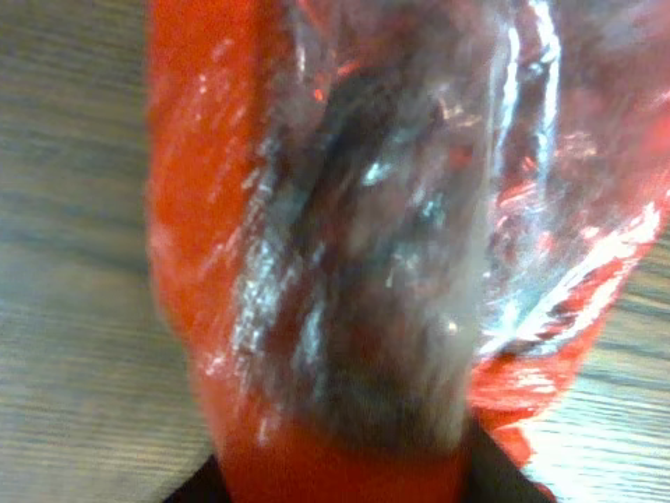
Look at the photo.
What distance is the surface at (97, 53) from the camera at? Use a full sentence.
From the lens, the surface at (97, 53) is about 85 millimetres away.
What's the camera's distance to the surface at (316, 62)? Use a full sentence.
The z-distance from the camera to the surface at (316, 62) is 82 millimetres.
How far back from the lens is the surface at (422, 215)? Use a full sentence.
The surface at (422, 215) sits 84 millimetres from the camera.
What's the camera's distance to the surface at (265, 215)? Use a full sentence.
Seen from the camera, the surface at (265, 215) lies at a depth of 81 millimetres.
What's the camera depth reading for the surface at (310, 347)? Use a full sentence.
From where the picture was taken, the surface at (310, 347) is about 76 millimetres away.
